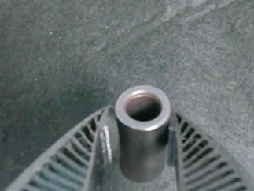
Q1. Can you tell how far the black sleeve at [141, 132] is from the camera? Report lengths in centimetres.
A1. 11.8

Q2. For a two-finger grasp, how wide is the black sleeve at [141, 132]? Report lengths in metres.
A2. 0.017

